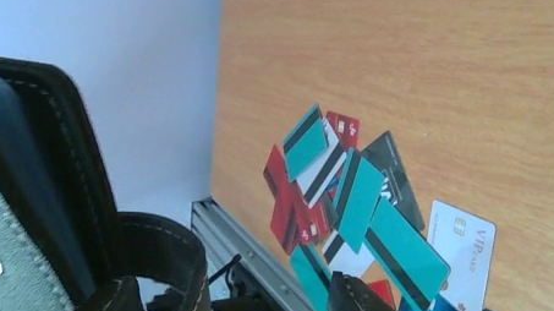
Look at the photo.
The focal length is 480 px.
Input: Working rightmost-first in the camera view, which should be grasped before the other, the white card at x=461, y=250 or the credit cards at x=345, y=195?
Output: The white card.
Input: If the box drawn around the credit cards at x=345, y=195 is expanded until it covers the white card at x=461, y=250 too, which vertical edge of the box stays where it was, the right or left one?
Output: Left.
